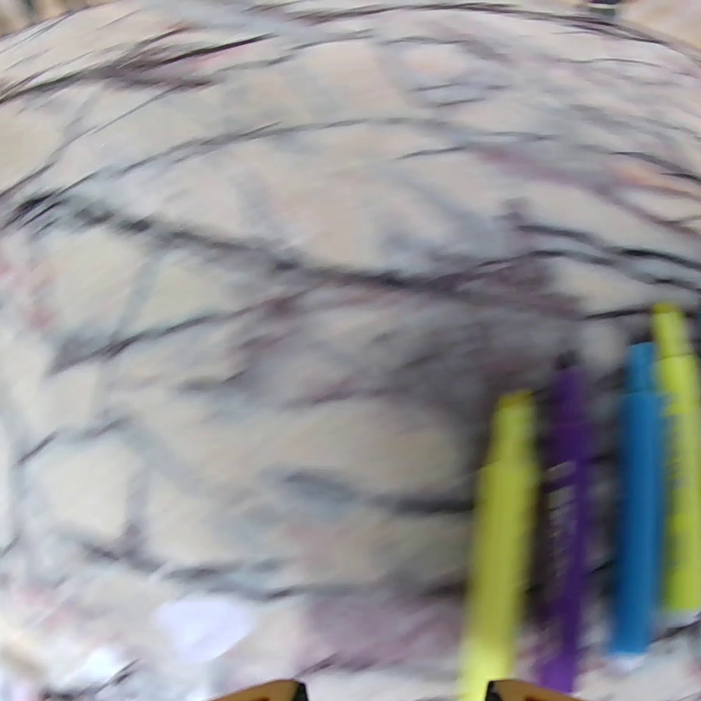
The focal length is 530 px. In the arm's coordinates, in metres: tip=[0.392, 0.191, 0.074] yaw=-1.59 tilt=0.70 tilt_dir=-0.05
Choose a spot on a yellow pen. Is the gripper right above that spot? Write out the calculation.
Yellow pen: at (509, 475)
Going straight down, the gripper lands at: (401, 603)
Error right in the picture: about 0.034 m
Error up in the picture: about 0.041 m
Picture right, in the arm's axes = (cos(yaw), sin(yaw)) = (cos(-1.59), sin(-1.59)) = (-0.019, -1.000)
Picture up, in the arm's axes = (-sin(yaw), cos(yaw)) = (1.000, -0.019)
Move = error right * picture right + error up * picture up = 0.034 * (-0.019, -1.000) + 0.041 * (1.000, -0.019) = (0.040, -0.035) m
Goal = tip + move = (0.392, 0.191) + (0.040, -0.035) = (0.432, 0.156) m
Distance to move = sqrt(0.040^2 + (-0.035)^2) = 0.053 m
Lined up (within 0.02 m)? 0.053 >= 0.02, so no
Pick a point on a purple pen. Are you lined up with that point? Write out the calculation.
Purple pen: at (568, 489)
Going straight down, the gripper lands at: (401, 603)
Error right in the picture: about 0.054 m
Error up in the picture: about 0.036 m
Picture right, in the arm's axes = (cos(yaw), sin(yaw)) = (cos(-1.59), sin(-1.59)) = (-0.019, -1.000)
Picture up, in the arm's axes = (-sin(yaw), cos(yaw)) = (1.000, -0.019)
Move = error right * picture right + error up * picture up = 0.054 * (-0.019, -1.000) + 0.036 * (1.000, -0.019) = (0.035, -0.055) m
Goal = tip + move = (0.392, 0.191) + (0.035, -0.055) = (0.427, 0.136) m
Distance to move = sqrt(0.035^2 + (-0.055)^2) = 0.065 m
Lined up (within 0.02 m)? 0.065 >= 0.02, so no
